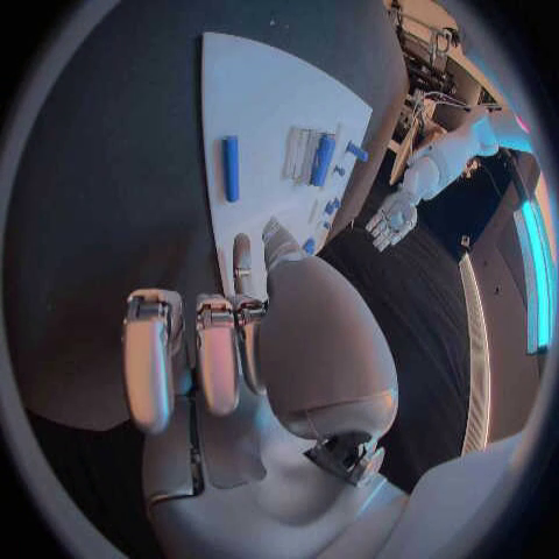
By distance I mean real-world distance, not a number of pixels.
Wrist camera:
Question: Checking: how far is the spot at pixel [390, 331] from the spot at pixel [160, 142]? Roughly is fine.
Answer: approx. 47 in

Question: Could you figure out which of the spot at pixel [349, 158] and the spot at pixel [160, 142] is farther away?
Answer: the spot at pixel [349, 158]

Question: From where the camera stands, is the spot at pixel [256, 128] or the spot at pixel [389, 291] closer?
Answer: the spot at pixel [256, 128]

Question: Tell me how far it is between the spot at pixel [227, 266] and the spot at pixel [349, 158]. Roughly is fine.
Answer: approx. 13 in

